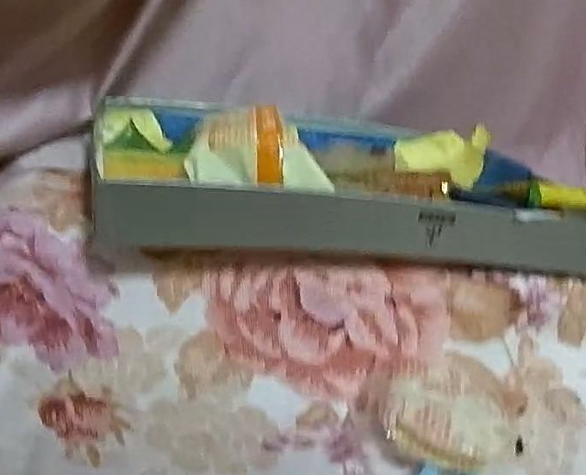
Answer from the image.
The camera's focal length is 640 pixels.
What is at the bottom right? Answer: It is a pale, roundish item that looks wrapped in clear plastic.
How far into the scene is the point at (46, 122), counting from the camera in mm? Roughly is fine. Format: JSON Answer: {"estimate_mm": 464}
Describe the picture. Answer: A blurry view shows a long grey open box of mixed items on a floral cloth, with a pale wrapped item nearby and plain pinkish fabric behind.
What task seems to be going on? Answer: It looks like small items are being put into or taken out of a container.
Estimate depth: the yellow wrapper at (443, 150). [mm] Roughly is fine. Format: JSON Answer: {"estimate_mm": 593}
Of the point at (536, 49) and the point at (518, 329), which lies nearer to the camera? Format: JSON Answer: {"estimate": "point at (518, 329)"}
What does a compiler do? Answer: Translates source code into another form, often machine code
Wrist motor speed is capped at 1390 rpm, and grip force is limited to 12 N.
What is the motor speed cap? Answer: The wrist motor speed is capped at 1390 rpm.
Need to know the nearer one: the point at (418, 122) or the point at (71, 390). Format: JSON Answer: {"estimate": "point at (71, 390)"}
